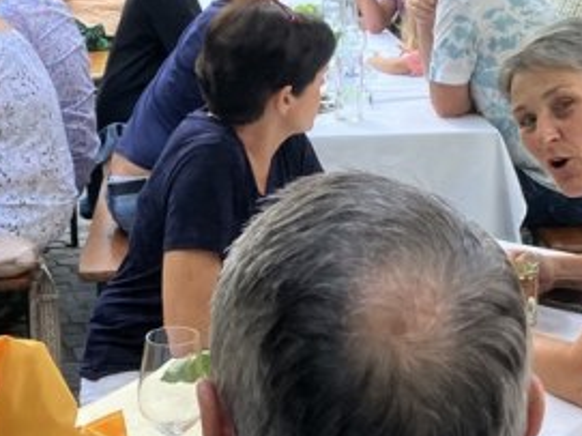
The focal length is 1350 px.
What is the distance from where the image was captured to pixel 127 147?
4.41 m

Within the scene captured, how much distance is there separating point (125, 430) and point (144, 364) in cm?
15

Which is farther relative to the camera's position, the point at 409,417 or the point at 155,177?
the point at 155,177

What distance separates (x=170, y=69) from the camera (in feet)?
14.1

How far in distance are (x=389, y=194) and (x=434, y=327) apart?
6.0 inches

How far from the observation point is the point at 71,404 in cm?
198

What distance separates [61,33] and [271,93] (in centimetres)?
298

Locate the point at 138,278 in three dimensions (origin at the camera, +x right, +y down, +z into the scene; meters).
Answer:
(-0.34, 0.13, 3.08)

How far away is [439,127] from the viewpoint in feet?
15.4

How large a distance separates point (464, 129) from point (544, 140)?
5.84 feet

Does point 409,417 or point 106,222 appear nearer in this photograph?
point 409,417

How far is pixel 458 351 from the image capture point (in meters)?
1.04

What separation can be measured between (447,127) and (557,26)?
173 centimetres

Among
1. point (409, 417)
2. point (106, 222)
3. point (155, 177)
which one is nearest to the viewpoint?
point (409, 417)

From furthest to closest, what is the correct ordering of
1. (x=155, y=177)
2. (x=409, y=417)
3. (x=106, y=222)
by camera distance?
(x=106, y=222)
(x=155, y=177)
(x=409, y=417)

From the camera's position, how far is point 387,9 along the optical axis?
741 cm

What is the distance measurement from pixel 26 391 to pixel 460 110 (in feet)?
10.3

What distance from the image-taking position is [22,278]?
4.24m

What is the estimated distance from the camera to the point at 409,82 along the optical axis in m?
5.62

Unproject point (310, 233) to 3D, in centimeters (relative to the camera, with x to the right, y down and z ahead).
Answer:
(2, 1, 110)

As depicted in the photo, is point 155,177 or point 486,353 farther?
point 155,177

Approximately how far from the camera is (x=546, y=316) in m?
2.82

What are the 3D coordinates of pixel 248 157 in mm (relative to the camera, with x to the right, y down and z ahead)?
(-94, -132, 2959)
